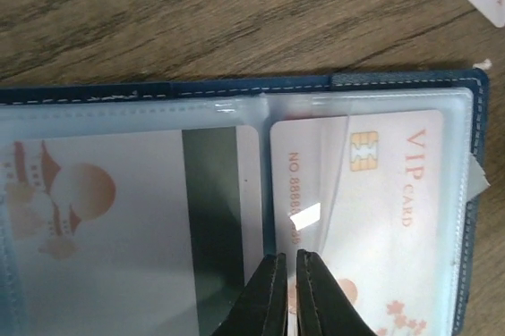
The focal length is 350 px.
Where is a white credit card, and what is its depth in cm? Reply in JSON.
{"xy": [369, 169], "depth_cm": 10.4}
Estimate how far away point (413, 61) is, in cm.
11.5
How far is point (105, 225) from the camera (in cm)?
8.5
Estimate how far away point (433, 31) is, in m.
0.115
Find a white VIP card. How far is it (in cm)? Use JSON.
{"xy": [118, 219], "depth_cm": 8.6}
